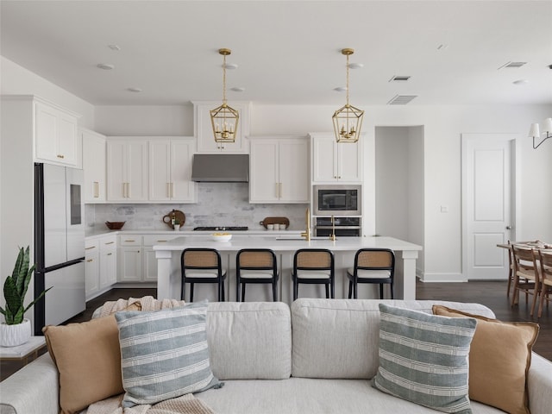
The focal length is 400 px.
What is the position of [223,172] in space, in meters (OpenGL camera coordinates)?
(-0.83, 0.54, -6.38)

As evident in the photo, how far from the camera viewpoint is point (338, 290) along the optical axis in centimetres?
437

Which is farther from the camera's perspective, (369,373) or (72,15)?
(72,15)

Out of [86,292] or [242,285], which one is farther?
[86,292]

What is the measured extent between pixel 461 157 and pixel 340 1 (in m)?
4.62

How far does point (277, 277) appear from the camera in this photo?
4.09 meters

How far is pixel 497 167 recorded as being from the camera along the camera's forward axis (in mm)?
6957

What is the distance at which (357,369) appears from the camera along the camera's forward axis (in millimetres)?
2049

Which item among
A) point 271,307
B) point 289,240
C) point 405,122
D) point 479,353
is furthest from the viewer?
point 405,122

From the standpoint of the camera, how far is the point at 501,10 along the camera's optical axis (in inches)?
131

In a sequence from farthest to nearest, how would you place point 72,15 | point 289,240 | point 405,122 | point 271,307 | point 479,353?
point 405,122, point 289,240, point 72,15, point 271,307, point 479,353

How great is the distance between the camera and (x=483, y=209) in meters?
6.96

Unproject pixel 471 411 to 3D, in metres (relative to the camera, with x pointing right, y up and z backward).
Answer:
(0.83, -0.87, -1.69)

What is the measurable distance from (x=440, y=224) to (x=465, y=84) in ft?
7.95

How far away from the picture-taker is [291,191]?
655cm

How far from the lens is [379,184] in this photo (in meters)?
7.91

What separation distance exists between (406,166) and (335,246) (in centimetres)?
437

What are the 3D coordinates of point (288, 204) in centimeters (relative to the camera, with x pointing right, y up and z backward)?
(21, 4, -688)

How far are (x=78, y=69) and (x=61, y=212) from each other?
1785 mm

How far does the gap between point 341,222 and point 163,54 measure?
11.7 feet

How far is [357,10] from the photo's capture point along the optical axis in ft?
11.0

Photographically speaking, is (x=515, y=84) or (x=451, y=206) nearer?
(x=515, y=84)

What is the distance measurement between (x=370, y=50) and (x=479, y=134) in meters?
3.64
